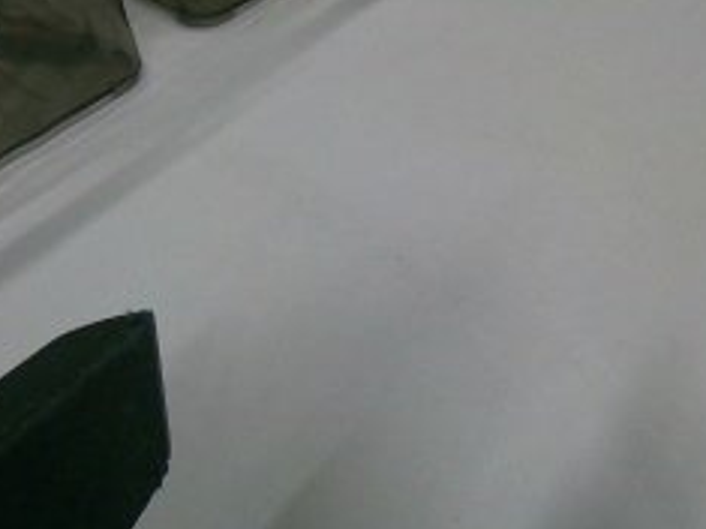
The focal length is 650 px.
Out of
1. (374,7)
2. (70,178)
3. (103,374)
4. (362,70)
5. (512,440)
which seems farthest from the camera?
(374,7)

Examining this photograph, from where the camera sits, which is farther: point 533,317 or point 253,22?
point 253,22

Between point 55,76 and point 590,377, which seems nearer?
point 590,377

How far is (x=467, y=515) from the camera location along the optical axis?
12.1 centimetres

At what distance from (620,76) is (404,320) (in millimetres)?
117

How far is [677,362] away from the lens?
14.0cm

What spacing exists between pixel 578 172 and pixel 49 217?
137 mm

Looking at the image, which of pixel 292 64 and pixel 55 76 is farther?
pixel 292 64

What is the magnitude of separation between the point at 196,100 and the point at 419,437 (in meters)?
0.120

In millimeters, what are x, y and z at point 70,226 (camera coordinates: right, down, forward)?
(-68, -9, 167)

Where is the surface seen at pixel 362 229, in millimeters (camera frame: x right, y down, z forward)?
(3, -9, 165)

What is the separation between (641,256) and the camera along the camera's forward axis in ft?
0.519

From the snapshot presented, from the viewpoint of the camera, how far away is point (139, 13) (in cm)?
22.2

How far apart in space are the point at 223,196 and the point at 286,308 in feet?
0.127

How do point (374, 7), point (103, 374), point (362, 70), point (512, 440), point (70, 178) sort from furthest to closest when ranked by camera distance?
1. point (374, 7)
2. point (362, 70)
3. point (70, 178)
4. point (512, 440)
5. point (103, 374)

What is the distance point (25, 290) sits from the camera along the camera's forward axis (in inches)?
6.14

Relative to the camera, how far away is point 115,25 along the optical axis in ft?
0.611

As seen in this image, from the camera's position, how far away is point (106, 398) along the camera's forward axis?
0.075m

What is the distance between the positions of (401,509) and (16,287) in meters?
0.100

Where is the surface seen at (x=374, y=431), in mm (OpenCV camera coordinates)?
(5, 34, 132)

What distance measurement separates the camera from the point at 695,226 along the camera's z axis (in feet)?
0.537

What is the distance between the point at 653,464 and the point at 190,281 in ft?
0.359

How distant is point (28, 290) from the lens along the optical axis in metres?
0.156
